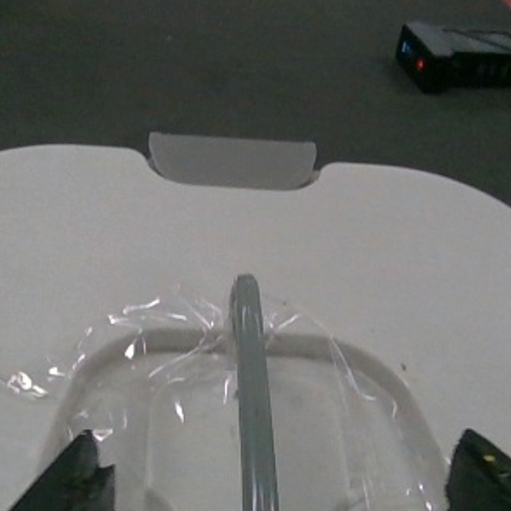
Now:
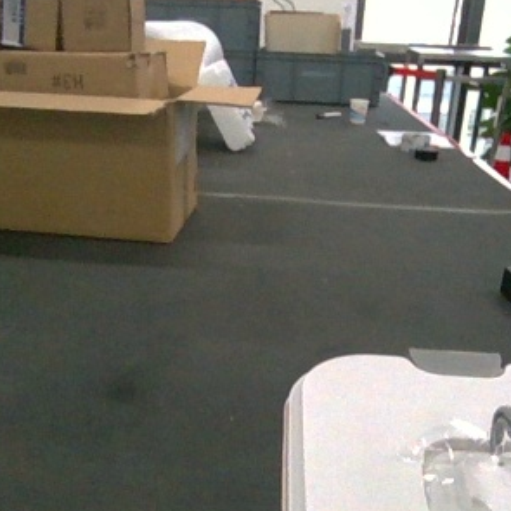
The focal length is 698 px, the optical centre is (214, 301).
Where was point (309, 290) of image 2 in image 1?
[142, 52]
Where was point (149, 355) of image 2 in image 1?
out of view
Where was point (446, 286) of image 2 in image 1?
[327, 50]
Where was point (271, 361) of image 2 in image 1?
hidden
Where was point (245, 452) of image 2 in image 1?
out of view
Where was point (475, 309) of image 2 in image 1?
[359, 80]
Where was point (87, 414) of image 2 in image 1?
out of view
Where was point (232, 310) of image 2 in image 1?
[25, 79]
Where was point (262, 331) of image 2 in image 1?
[59, 108]
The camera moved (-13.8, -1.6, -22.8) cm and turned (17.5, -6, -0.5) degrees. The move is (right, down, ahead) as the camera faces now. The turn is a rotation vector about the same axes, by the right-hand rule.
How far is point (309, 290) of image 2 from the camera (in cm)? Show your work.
Match in image 1: (142, 52)
Lens distortion: small
Corrected for the turn = (142, 52) rotated by (-17.5, 6, 0.5) degrees = (219, 276)
Shift in x = 219 - 309 = -90 px
Pixels from centre = 219 - 214 = 5 px
Depth = (focal length · move right - pixels from centre · move ahead) / shift = (698 · (-13.8) - 5 · (-22.8)) / (-90) = (-9632.4 - (-114)) / (-90) = -9518.4 / (-90) = 105.8 cm
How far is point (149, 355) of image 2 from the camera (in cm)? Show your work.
Match in image 1: out of view, so can't triangulate
Depth ≈ 85.2 cm
